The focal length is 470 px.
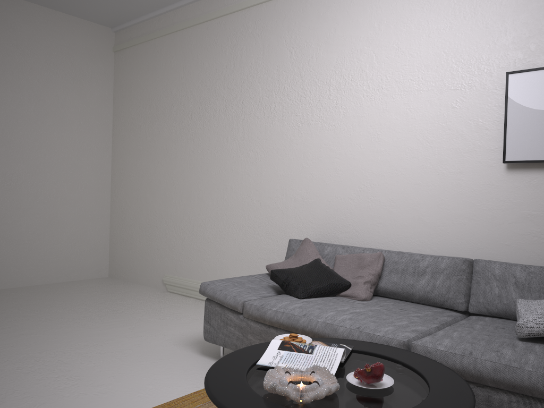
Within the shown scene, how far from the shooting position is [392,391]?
63.0 inches

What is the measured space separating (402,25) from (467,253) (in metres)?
1.74

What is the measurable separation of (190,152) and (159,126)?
2.20ft

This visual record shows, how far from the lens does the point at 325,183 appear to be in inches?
155

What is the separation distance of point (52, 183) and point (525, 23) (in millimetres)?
5091

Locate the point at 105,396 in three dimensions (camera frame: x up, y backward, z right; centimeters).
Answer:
(-103, -252, -99)

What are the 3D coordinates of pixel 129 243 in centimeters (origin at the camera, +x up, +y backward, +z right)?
(-48, -583, -200)

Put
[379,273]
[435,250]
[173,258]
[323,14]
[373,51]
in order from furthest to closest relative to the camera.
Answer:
[173,258] > [323,14] > [373,51] > [435,250] > [379,273]

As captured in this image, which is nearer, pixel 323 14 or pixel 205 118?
pixel 323 14

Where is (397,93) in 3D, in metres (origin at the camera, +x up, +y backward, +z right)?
(0.83, -3.53, 0.80)

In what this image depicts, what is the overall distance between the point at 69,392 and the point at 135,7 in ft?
14.2

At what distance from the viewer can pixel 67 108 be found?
5.66 meters

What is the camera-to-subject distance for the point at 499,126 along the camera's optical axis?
306cm

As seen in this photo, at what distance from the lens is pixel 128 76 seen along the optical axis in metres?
5.88

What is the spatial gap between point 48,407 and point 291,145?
2675 millimetres

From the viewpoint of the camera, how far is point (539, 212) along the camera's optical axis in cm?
290

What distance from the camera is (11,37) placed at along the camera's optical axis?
5.17 m

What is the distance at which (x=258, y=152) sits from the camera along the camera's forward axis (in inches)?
174

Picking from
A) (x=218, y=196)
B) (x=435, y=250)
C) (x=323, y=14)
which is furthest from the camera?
(x=218, y=196)

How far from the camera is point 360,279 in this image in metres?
3.09

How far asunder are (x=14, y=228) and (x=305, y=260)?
3686mm

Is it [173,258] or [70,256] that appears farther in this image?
[70,256]

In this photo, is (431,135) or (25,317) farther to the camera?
(25,317)
